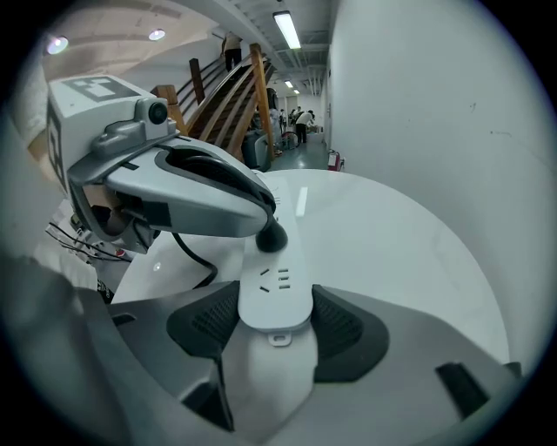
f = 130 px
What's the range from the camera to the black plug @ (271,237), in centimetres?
Depth: 10.7 centimetres.
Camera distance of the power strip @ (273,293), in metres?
Somewhere near 0.085 metres.
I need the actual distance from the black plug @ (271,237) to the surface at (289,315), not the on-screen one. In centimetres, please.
5.9 centimetres or so.
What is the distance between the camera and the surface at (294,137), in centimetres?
Depth: 340.5 centimetres.
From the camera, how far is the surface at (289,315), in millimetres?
Roughly 72 millimetres.
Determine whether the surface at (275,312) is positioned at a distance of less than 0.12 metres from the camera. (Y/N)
Y
